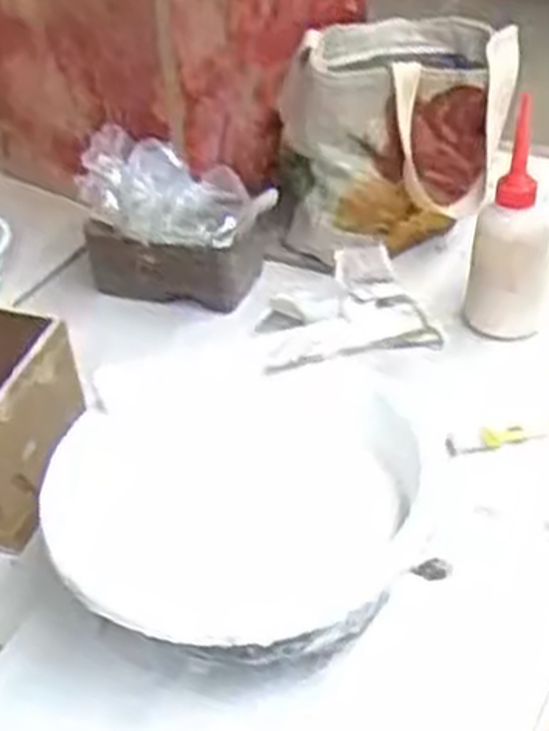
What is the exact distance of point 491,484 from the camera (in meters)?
0.72

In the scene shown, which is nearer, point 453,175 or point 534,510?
point 534,510

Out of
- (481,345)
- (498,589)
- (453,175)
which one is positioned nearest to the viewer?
(498,589)

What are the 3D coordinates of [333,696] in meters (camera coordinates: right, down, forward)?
(0.033, 0.186, 0.607)

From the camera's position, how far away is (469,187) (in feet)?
3.06

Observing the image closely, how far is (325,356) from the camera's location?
69.1 centimetres

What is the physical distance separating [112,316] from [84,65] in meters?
0.20

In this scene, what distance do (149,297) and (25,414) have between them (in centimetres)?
24.8

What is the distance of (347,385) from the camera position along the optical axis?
690mm

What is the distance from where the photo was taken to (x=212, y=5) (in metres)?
0.89

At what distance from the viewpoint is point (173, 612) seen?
552mm

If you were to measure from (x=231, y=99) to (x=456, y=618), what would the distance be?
1.600 feet

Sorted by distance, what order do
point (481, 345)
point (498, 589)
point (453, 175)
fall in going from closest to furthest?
point (498, 589) < point (481, 345) < point (453, 175)

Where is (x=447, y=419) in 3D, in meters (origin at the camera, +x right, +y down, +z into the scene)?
(0.121, 0.038, 0.771)

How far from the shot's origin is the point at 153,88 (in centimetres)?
90.4

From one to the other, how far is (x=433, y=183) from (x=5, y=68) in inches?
14.93

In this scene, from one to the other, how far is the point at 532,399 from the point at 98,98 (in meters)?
0.44

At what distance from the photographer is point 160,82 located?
2.944 feet

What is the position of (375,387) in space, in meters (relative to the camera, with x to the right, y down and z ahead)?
(0.063, 0.014, 0.697)

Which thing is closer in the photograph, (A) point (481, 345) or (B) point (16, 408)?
(B) point (16, 408)

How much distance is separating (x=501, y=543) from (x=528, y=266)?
0.819 ft

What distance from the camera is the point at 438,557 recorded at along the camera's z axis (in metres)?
0.67

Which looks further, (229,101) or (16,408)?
(229,101)
